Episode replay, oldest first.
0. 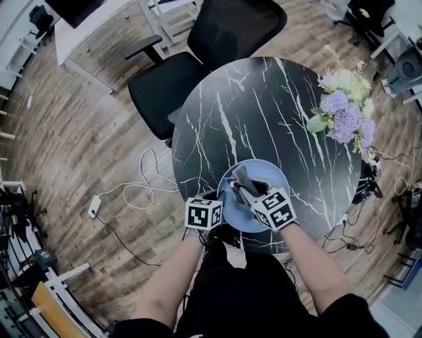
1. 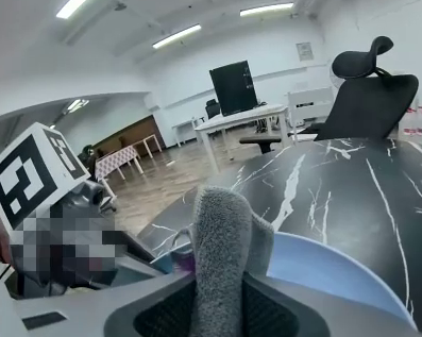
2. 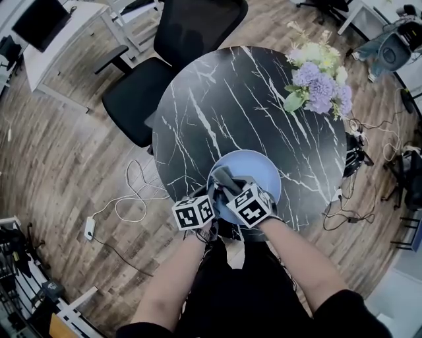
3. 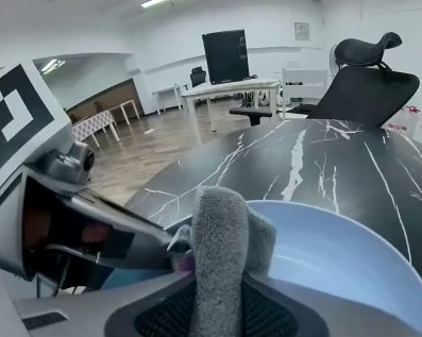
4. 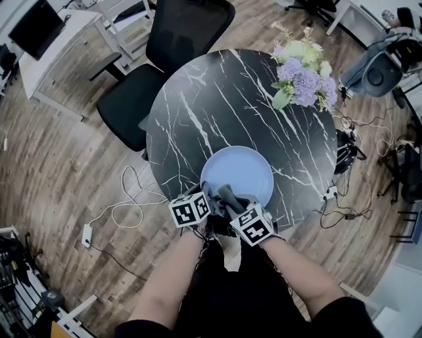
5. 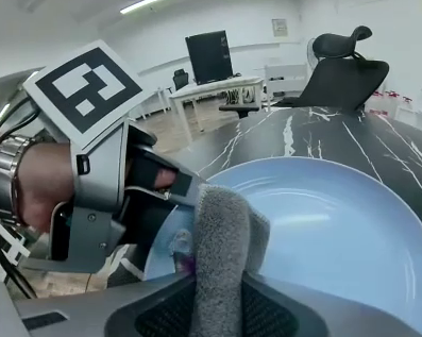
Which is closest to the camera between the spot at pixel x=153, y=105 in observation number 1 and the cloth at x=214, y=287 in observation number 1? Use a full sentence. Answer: Of the two, the spot at pixel x=153, y=105 in observation number 1 and the cloth at x=214, y=287 in observation number 1, the one nearest the camera is the cloth at x=214, y=287 in observation number 1.
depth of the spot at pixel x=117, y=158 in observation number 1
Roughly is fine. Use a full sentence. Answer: The spot at pixel x=117, y=158 in observation number 1 has a depth from the camera of 328 cm.
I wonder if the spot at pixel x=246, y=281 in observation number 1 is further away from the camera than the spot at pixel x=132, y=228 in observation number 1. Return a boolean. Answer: False
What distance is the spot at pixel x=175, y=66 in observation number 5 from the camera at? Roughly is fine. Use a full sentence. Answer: Relative to the camera, the spot at pixel x=175, y=66 in observation number 5 sits at a depth of 444 cm.
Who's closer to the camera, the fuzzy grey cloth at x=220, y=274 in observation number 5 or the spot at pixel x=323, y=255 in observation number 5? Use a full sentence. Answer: Of the two, the fuzzy grey cloth at x=220, y=274 in observation number 5 and the spot at pixel x=323, y=255 in observation number 5, the one nearest the camera is the fuzzy grey cloth at x=220, y=274 in observation number 5.
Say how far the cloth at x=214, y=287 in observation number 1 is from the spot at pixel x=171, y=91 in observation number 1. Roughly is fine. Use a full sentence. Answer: distance from the cloth at x=214, y=287 in observation number 1 to the spot at pixel x=171, y=91 in observation number 1 is roughly 572 cm
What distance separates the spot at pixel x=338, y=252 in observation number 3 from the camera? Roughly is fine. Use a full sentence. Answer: The photo places the spot at pixel x=338, y=252 in observation number 3 at a depth of 10 cm.
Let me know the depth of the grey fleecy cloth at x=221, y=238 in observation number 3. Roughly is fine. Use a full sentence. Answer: The range from the camera to the grey fleecy cloth at x=221, y=238 in observation number 3 is 9 cm.
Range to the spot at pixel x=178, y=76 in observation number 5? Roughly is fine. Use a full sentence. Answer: The z-distance from the camera to the spot at pixel x=178, y=76 in observation number 5 is 435 cm.
